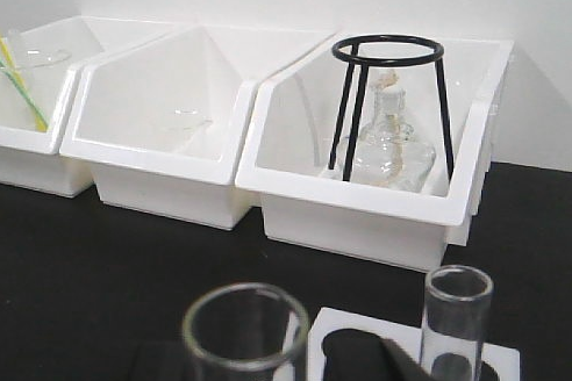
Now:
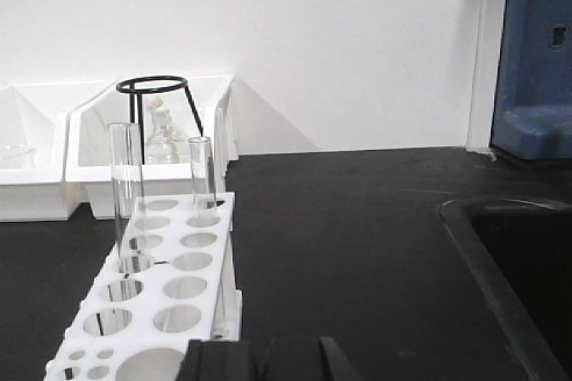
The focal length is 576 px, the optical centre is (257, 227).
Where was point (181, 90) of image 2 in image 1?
[431, 64]
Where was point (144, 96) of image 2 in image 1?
[372, 70]
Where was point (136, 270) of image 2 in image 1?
out of view
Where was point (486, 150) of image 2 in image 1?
out of view
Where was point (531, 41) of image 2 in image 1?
out of view
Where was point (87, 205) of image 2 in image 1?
[260, 211]
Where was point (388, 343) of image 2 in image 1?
out of view
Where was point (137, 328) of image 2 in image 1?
out of view
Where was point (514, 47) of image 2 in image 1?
out of view
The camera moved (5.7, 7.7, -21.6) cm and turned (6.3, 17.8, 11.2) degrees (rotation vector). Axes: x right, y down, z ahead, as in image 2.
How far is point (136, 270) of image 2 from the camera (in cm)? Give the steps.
In image 1: out of view, so can't triangulate
Depth by eye ~ 32.1 cm
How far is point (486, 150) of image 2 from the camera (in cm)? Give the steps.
In image 1: out of view, so can't triangulate
Depth by eye ~ 75.9 cm
